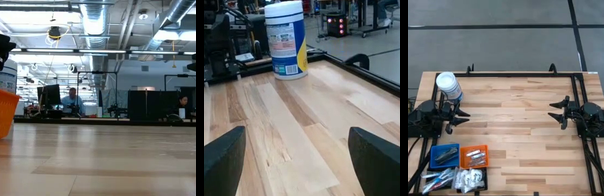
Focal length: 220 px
Camera-wise, the surface at x=230, y=148 or the jar at x=285, y=39, which is closer? Reply in plain English.
Should be the surface at x=230, y=148.
The surface at x=378, y=116: less than 0.99 m from camera?
yes
Report the depth value at the surface at x=396, y=169. Reply in plain English.
0.074 m from the camera.
Is the surface at x=234, y=23 more in the foreground than the surface at x=293, y=57?
yes
